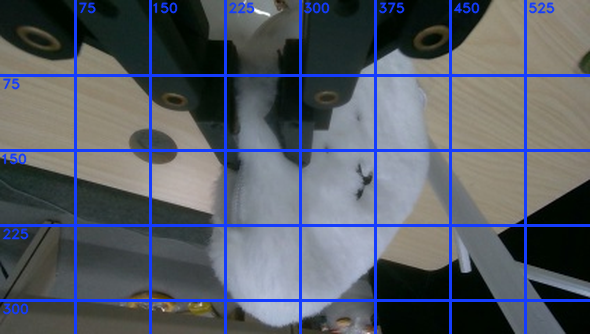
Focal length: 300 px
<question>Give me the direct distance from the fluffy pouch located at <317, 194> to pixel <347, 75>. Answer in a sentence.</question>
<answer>The fluffy pouch located at <317, 194> and pixel <347, 75> sit about 52 millimeters from each other.</answer>
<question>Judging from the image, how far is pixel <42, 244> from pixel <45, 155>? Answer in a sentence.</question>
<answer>Pixel <45, 155> lies at a distance from pixel <42, 244> of about 1317 millimeters.</answer>
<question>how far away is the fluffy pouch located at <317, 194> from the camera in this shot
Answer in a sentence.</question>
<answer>Along the camera's viewing axis, the fluffy pouch located at <317, 194> is 105 millimeters out.</answer>
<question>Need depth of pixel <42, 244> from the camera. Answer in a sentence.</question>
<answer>The depth at pixel <42, 244> is 1293 millimeters.</answer>
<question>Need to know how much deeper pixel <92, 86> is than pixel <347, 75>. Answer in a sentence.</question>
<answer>Relative to the camera, pixel <92, 86> is deeper than pixel <347, 75> by 216 millimeters.</answer>
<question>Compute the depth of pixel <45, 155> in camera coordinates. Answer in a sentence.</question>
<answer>Seen from the camera, pixel <45, 155> lies at a depth of 323 millimeters.</answer>
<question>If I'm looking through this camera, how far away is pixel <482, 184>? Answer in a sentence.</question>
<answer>Pixel <482, 184> sits 417 millimeters from the camera.</answer>
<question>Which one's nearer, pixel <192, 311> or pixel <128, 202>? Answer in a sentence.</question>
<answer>In the comparison between pixel <192, 311> and pixel <128, 202>, the closer to the camera is pixel <128, 202>.</answer>
